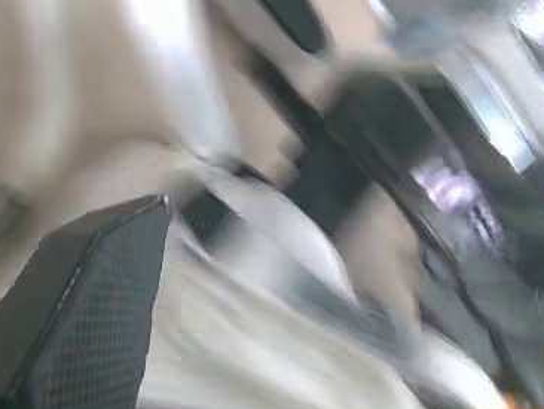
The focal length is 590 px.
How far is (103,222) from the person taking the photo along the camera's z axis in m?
0.083

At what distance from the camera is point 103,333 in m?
0.077

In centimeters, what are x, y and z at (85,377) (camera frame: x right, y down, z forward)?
(-2.2, 2.0, 7.1)

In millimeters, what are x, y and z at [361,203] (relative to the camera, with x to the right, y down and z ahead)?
(39, -1, 249)

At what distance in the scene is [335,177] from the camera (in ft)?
0.798

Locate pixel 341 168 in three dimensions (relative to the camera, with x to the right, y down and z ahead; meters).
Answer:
(0.029, -0.015, 0.242)

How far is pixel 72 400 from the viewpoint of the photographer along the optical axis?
0.222ft

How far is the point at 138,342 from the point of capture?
0.089m

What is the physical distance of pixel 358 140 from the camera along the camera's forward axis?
22.9 cm

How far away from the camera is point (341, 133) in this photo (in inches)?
9.13

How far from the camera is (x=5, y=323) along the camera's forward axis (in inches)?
2.63

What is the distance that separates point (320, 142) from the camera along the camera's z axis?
0.799 ft
